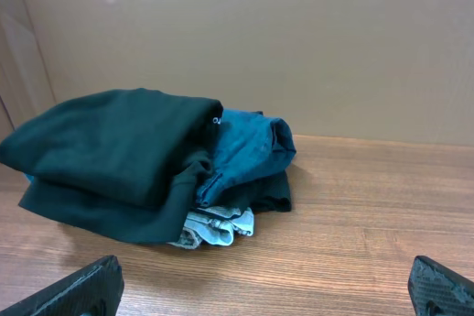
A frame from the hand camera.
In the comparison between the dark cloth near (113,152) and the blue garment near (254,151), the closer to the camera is the dark cloth.
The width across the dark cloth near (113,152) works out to 202 millimeters.
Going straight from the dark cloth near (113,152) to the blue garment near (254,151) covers 155 millimeters.
